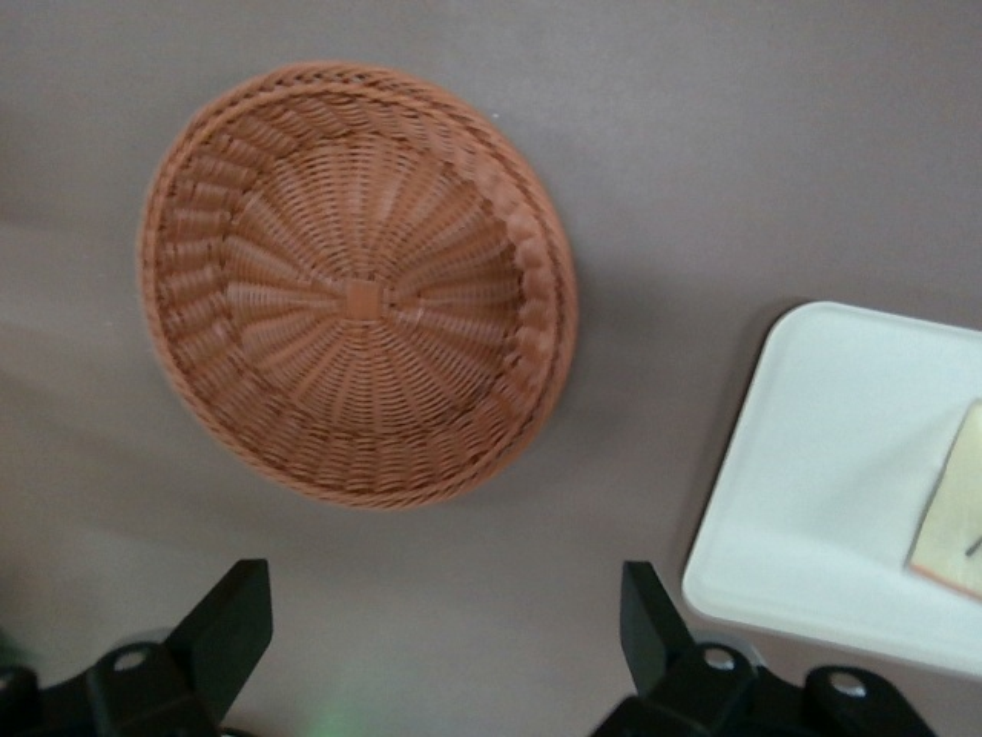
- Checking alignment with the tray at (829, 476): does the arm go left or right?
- right
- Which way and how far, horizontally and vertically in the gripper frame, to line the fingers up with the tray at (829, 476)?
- right 26.2 centimeters; down 6.8 centimeters
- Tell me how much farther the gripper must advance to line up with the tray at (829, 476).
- 26.8 centimeters
